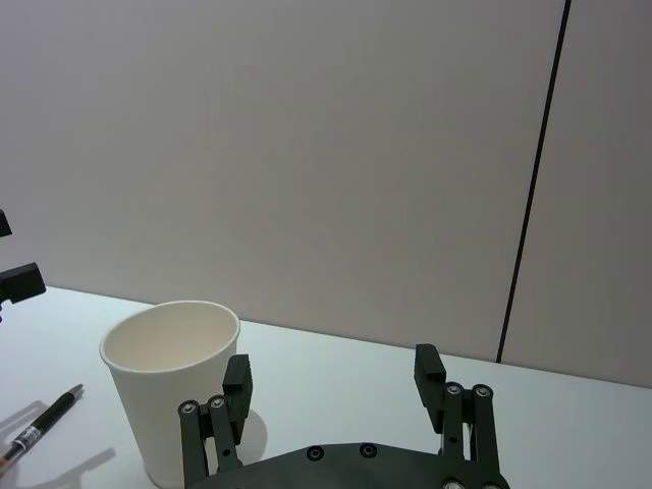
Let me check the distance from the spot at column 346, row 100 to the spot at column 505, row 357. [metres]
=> Roughly 0.31m in a straight line.
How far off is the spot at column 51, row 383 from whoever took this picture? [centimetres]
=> Depth: 39cm.
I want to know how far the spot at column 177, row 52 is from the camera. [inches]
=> 16in or so.
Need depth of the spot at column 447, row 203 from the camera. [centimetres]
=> About 38cm from the camera.
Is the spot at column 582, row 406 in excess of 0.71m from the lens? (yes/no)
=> No.
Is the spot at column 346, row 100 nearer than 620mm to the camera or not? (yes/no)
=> Yes.
